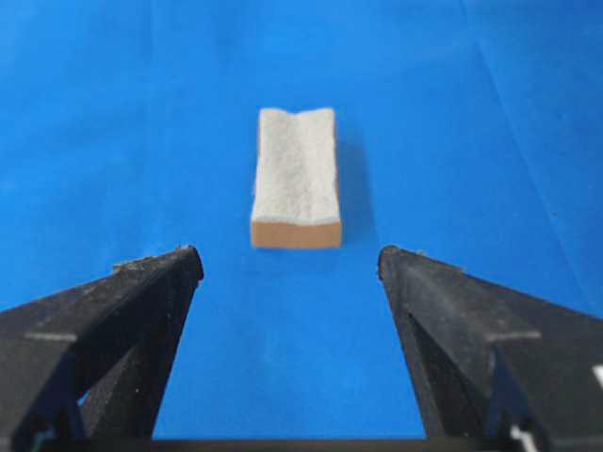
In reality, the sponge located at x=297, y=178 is five centimetres wide.
